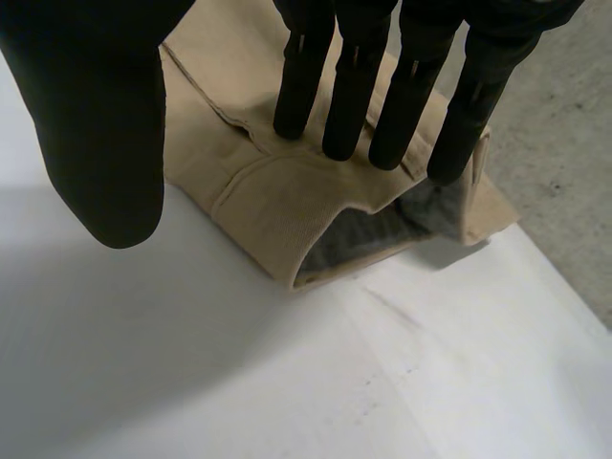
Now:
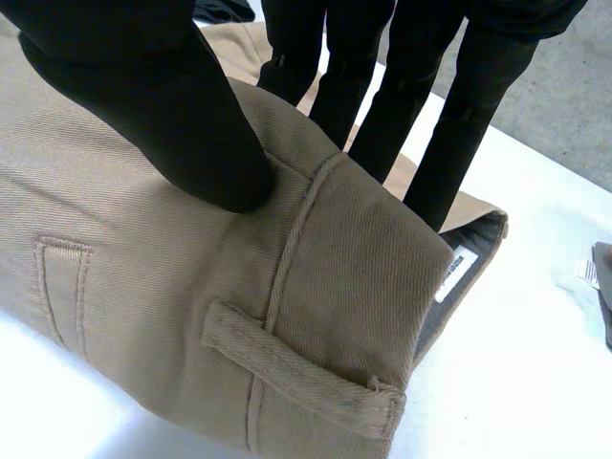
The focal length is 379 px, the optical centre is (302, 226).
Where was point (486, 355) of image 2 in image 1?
out of view
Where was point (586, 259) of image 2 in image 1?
out of view
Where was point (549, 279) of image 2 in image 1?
out of view
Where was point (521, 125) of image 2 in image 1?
[572, 264]
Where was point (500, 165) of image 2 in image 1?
[549, 299]
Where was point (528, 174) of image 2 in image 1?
[575, 320]
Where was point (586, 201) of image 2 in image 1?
out of view
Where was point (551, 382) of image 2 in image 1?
out of view
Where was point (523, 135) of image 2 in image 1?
[571, 274]
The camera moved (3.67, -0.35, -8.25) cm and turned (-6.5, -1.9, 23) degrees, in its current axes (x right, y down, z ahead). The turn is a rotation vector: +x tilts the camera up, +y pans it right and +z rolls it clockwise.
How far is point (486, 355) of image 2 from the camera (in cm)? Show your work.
Same point in image 1: out of view, so can't triangulate
Depth ≈ 24.5 cm
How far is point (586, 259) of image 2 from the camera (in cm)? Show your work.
Same point in image 1: out of view, so can't triangulate
Depth ≈ 37.4 cm
